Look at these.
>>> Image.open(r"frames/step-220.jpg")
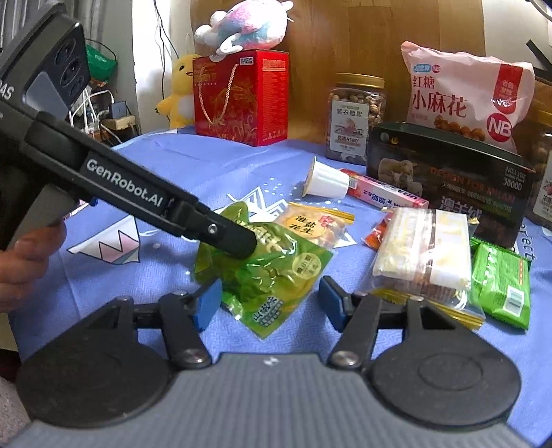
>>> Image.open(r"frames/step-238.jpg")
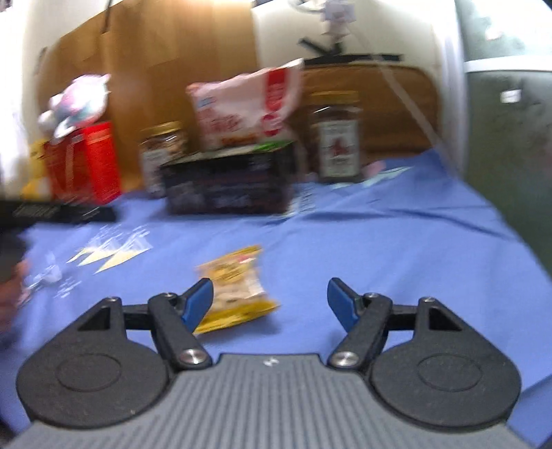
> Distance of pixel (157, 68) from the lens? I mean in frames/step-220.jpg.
About 28.3 inches.
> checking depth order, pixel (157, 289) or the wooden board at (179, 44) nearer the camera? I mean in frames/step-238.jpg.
Pixel (157, 289).
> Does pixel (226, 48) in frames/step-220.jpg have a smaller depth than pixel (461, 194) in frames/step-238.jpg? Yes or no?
No.
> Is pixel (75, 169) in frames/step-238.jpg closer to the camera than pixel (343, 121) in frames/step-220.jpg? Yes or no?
No.
